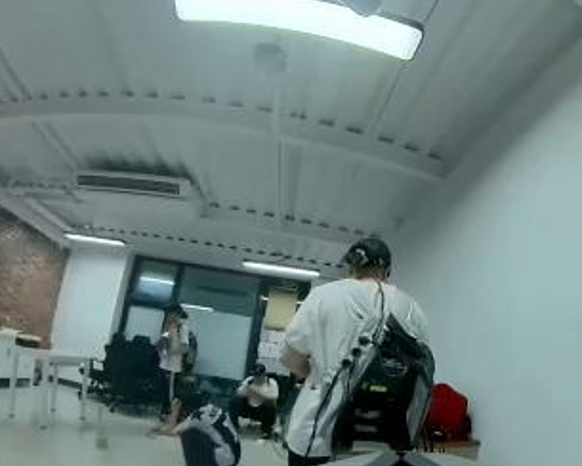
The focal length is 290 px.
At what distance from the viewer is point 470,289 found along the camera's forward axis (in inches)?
58.18

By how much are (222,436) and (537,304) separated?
2.422 metres

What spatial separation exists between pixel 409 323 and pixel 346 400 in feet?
1.078

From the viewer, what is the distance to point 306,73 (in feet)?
6.614

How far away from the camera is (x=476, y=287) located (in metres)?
1.432

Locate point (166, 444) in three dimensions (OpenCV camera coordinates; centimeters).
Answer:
(-146.6, 203.6, 259.3)

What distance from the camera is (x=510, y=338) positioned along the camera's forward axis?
101.1 cm

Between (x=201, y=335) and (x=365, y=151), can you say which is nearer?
(x=365, y=151)

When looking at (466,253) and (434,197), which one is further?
(434,197)

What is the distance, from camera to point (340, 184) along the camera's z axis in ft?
9.901

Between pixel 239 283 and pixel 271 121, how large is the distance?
2.606 meters

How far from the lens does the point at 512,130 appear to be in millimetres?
1427

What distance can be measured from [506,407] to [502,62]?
199.6 centimetres

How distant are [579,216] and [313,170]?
2.365 metres

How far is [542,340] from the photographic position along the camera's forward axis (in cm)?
81.3

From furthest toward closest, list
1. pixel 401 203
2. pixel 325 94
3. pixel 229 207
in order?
pixel 229 207
pixel 401 203
pixel 325 94

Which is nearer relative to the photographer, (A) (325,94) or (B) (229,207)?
(A) (325,94)

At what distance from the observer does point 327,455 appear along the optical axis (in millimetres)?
714

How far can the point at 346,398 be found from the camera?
29.50 inches

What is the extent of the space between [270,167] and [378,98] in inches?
51.95

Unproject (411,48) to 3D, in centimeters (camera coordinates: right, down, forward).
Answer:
(48.0, -89.2, 124.1)

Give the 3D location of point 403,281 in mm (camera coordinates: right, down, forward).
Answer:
(1089, 454, 2678)

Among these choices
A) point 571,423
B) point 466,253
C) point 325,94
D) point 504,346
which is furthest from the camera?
point 325,94
